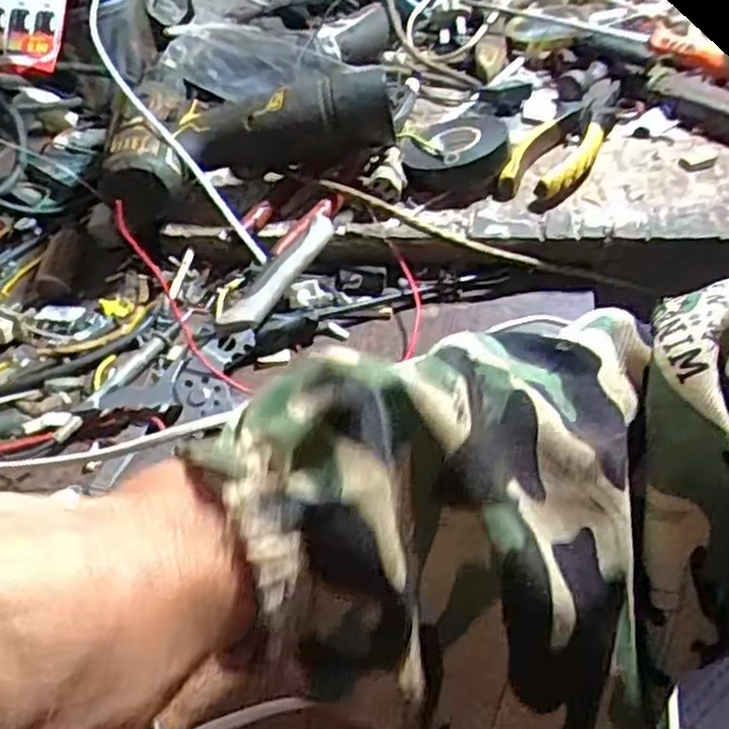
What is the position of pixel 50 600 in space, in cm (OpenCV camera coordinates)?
(-6.7, 5.0, 16.7)

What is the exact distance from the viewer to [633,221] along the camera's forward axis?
19.84 inches

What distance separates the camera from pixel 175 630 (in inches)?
7.26

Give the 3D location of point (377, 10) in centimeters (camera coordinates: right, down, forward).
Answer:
(1.2, -32.3, 71.3)

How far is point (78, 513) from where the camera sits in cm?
19.4

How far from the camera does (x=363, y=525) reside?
0.207 meters

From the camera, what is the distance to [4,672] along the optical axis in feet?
0.511

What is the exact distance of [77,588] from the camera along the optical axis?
0.173 m

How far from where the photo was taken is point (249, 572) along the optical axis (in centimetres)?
19.6

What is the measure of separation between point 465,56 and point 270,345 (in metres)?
0.366

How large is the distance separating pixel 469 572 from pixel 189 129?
0.395 m

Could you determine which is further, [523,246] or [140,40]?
[140,40]

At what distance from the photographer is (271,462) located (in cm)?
21.8

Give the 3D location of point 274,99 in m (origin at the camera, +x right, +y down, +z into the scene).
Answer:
(-0.058, -0.172, 0.506)

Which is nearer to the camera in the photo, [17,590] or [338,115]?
[17,590]

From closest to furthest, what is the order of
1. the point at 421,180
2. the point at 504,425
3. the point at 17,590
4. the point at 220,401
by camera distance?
the point at 17,590 → the point at 504,425 → the point at 220,401 → the point at 421,180

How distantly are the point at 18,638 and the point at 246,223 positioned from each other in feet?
1.286

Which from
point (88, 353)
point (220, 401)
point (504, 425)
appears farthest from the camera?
point (88, 353)

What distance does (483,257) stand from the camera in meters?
0.507

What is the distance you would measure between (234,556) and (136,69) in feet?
2.102

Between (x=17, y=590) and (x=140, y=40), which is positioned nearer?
(x=17, y=590)

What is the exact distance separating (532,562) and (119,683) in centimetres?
13.5

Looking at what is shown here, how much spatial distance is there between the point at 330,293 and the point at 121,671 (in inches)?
14.08
